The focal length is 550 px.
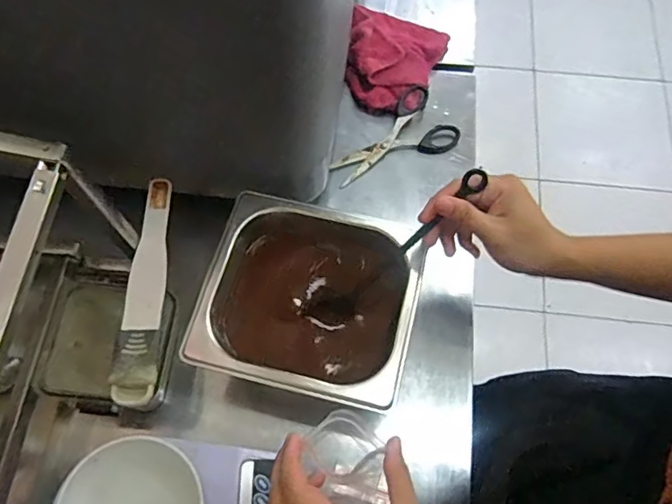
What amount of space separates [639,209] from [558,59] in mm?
511

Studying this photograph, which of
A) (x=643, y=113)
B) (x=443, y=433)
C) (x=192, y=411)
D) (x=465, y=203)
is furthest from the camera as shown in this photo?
(x=643, y=113)

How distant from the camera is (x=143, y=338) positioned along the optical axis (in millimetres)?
461

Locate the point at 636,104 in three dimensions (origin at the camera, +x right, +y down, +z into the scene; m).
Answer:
(0.909, -0.447, 1.680)

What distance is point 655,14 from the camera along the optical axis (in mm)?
1781

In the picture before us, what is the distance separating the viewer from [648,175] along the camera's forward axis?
67.83 inches

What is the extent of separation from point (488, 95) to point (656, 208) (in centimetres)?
58.3

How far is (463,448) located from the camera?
0.506m

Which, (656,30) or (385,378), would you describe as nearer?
(385,378)

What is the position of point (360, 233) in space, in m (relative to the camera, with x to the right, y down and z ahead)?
(0.021, -0.017, 0.493)

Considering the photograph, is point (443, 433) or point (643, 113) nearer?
point (443, 433)

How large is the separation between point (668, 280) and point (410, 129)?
324mm

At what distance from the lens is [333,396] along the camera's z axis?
42.7 centimetres

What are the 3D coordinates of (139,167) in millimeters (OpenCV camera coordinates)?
(-195, -83, 549)

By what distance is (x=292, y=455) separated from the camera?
340mm

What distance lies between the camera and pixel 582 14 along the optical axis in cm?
176.8

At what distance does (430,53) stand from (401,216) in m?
0.212

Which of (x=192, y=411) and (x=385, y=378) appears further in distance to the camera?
(x=192, y=411)

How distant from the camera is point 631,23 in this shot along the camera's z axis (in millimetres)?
1758

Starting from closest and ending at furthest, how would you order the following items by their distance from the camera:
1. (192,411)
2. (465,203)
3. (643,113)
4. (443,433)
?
(465,203)
(443,433)
(192,411)
(643,113)

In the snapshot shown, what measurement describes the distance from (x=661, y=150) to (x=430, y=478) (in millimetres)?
1601

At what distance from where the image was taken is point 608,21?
1.754 meters

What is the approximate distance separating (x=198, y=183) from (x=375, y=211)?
0.192 meters
